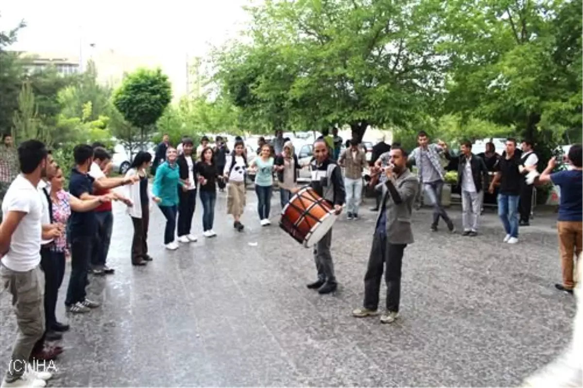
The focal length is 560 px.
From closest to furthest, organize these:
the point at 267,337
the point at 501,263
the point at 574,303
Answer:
the point at 267,337
the point at 574,303
the point at 501,263

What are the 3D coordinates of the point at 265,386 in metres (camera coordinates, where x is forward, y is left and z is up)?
(4.21, 0.19, -1.45)

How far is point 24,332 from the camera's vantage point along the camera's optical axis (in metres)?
4.00

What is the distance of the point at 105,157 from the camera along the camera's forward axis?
7094 mm

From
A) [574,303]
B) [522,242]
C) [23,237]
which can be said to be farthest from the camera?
[522,242]

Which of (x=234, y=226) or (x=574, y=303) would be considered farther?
(x=234, y=226)

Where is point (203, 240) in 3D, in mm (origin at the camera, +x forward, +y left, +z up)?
(9656, 1525, -798)

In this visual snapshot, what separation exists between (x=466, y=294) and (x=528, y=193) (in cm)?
571

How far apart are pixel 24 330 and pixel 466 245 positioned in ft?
23.4

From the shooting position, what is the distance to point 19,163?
4.09 meters

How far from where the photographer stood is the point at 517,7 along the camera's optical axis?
39.5 feet

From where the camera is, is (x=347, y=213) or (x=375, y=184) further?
(x=347, y=213)

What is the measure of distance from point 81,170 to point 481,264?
550 cm

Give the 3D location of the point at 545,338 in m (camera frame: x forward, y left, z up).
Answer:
(5.14, -2.34, -1.33)

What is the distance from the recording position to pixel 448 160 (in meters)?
12.8

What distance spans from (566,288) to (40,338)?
18.7 feet

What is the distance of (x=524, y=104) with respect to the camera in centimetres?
1131

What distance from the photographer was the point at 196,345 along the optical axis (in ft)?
16.3

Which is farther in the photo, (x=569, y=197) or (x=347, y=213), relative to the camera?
(x=347, y=213)

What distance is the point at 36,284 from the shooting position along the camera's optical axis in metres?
4.04

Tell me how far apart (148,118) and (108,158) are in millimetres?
16928

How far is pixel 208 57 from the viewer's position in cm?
1777

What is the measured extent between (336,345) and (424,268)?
3.10 metres
